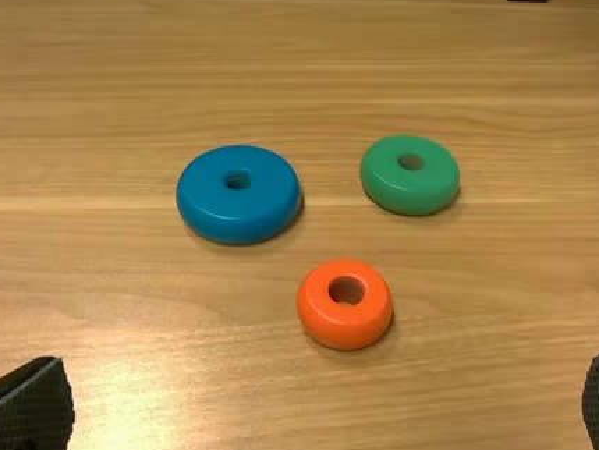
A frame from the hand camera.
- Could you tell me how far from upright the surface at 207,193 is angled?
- 90°
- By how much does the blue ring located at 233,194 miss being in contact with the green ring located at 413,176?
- 39 mm
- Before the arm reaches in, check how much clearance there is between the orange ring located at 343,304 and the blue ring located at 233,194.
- 39 mm
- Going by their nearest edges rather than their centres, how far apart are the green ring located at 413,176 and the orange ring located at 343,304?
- 58 mm
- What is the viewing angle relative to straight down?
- 45°
